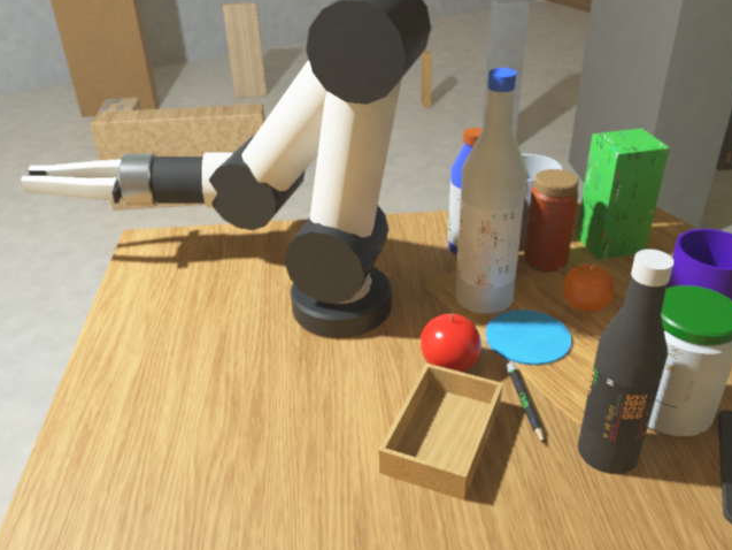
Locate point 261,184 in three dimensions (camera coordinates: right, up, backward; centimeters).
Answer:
(-13.6, 11.7, -91.4)

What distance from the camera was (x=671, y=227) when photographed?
1064 millimetres

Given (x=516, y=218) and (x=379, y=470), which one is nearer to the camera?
(x=379, y=470)

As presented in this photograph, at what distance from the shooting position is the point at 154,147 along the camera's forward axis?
2458mm

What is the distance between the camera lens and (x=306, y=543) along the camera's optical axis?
629 mm

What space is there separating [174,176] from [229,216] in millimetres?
89

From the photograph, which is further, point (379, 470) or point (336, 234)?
point (336, 234)

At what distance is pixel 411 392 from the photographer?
2.414 ft

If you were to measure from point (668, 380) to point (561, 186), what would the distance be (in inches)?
12.15

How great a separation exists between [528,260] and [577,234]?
0.12 meters

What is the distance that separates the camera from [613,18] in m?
2.30

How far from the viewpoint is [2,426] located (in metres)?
1.70

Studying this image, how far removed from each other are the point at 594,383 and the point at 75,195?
70.3cm

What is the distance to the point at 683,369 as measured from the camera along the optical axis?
2.183 feet

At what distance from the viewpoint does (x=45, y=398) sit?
5.821ft

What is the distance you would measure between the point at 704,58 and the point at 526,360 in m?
1.54

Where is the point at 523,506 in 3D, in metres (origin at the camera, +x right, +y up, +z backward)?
(0.147, -0.217, -0.653)

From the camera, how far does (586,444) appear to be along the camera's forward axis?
0.69 metres

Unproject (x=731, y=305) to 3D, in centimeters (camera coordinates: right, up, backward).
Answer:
(35.6, -3.0, -67.5)

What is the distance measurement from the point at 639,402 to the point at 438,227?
0.51 metres
